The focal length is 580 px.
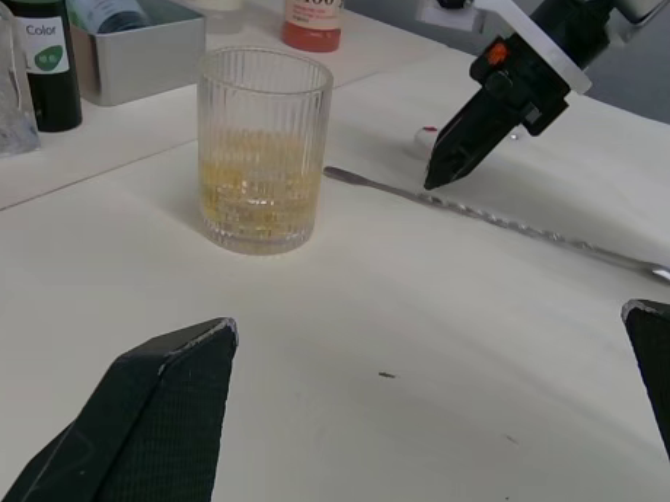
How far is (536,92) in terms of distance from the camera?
1.141ft

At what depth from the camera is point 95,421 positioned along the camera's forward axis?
0.217ft

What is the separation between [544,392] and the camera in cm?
26.6

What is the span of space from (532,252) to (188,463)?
326mm

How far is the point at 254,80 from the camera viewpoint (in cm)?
32.7

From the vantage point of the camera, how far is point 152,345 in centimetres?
8.2

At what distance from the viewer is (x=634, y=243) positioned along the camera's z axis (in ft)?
1.280

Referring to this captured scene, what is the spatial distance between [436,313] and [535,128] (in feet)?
0.482

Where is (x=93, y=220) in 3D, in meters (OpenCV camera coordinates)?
(-0.138, -0.017, 0.341)

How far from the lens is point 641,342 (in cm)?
8.9

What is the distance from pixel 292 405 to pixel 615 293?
21.7 centimetres

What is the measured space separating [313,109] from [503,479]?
19.5 cm

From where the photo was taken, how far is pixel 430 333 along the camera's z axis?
293 millimetres

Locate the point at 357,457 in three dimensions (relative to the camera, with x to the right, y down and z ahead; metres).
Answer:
(0.009, 0.083, 0.227)

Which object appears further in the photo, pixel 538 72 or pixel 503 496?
pixel 538 72

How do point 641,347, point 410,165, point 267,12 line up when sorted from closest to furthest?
1. point 641,347
2. point 410,165
3. point 267,12

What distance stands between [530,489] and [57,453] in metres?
0.207

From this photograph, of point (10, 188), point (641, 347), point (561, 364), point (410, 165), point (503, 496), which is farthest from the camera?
point (410, 165)

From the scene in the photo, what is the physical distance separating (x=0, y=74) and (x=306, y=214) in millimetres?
200

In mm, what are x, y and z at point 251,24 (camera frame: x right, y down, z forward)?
(-94, -256, 664)

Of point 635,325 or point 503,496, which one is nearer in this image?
point 635,325

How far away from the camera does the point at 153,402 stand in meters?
0.069
